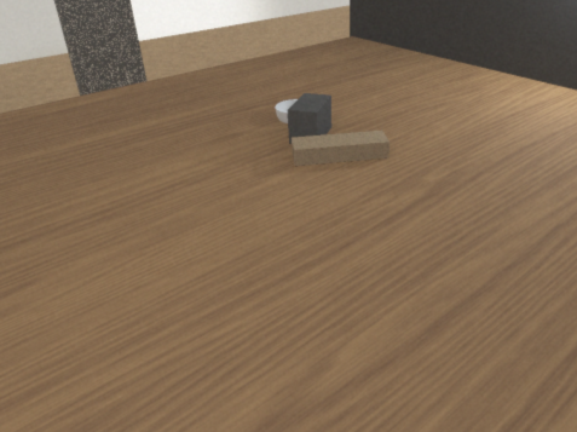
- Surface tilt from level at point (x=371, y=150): 90 deg
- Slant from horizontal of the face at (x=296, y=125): 90 deg
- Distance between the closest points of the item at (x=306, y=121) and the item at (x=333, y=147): 15 millimeters
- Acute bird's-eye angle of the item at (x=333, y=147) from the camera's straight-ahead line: 88 deg
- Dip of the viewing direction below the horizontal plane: 33 deg
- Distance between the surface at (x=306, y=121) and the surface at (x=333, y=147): 76 millimeters
